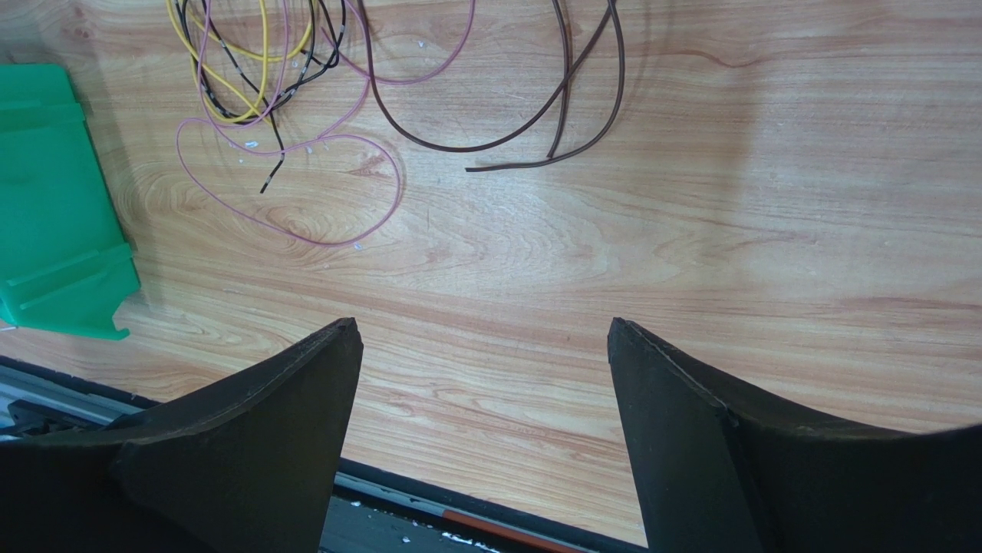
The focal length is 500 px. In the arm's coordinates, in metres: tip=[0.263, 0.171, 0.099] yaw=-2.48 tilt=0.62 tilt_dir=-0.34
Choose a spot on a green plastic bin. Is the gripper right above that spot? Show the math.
Green plastic bin: at (70, 279)
Where the gripper would land: (552, 247)
Offset right in the image ≈ -0.283 m
Offset up in the image ≈ -0.037 m
Image right, in the arm's axes = (cos(yaw), sin(yaw)) = (cos(-2.48), sin(-2.48)) = (-0.789, -0.614)
Image up, in the arm's axes = (-sin(yaw), cos(yaw)) = (0.614, -0.789)
Move = offset right * image right + offset up * image up = -0.283 * (-0.789, -0.614) + (-0.037) * (0.614, -0.789) = (0.201, 0.203) m
Target = tip + move = (0.263, 0.171) + (0.201, 0.203) = (0.464, 0.374) m
Length of the move = sqrt(0.201^2 + 0.203^2) = 0.286 m
Lined up (within 0.02 m)? 0.286 >= 0.02, so no
